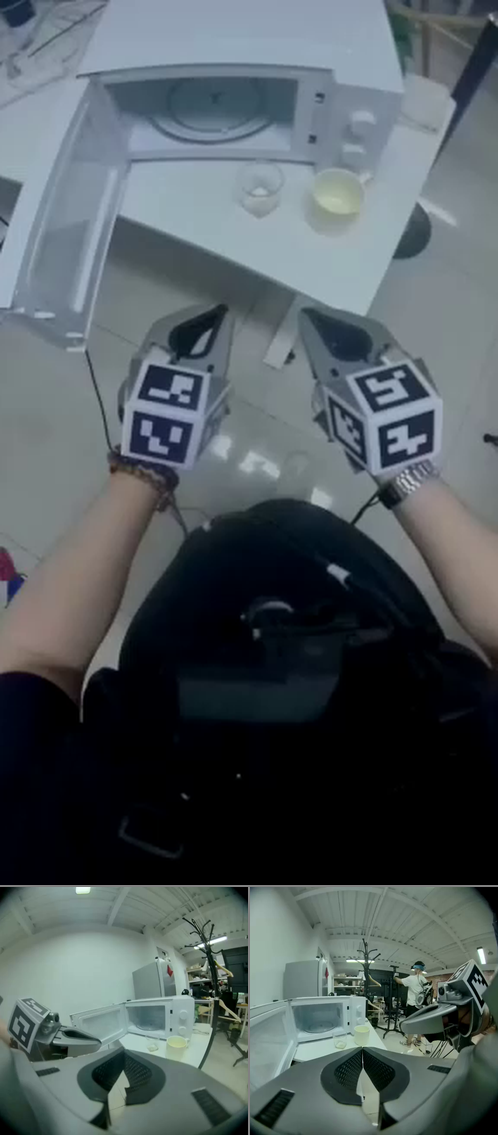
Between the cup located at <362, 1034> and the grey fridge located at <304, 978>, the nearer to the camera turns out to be the cup.
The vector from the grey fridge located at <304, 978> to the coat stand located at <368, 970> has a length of 0.8 metres.
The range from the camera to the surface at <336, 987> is 3.1 metres.
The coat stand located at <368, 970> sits 0.8 metres from the camera.
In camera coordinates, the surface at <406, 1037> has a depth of 1.9 metres.
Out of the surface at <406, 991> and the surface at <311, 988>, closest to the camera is the surface at <311, 988>.
